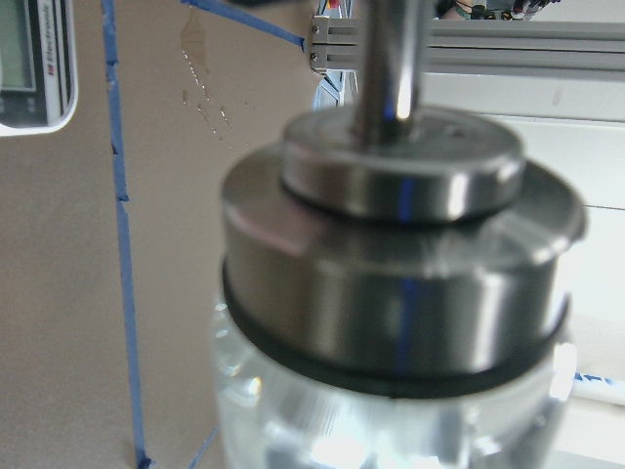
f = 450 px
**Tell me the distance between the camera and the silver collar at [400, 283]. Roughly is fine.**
approximately 25 centimetres

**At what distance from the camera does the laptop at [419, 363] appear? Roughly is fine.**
No laptop in view, so I can't say.

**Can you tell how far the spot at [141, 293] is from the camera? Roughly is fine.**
approximately 31 centimetres

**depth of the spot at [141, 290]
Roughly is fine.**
approximately 31 centimetres

